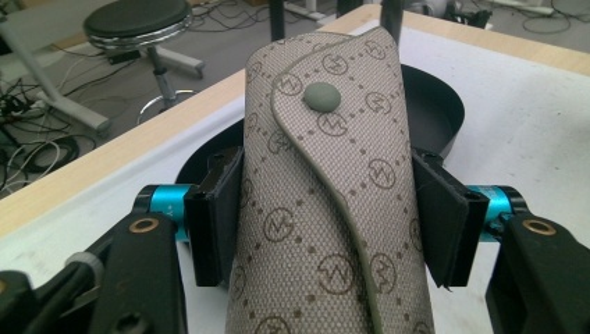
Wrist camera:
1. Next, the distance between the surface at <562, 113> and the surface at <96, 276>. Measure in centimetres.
About 42 cm
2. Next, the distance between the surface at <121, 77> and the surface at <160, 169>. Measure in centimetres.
About 173 cm
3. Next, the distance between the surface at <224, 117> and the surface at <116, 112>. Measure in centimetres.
About 140 cm
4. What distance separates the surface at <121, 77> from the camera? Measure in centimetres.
About 170 cm
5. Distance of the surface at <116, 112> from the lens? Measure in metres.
About 1.47 m
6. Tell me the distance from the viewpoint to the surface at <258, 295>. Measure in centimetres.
About 8 cm
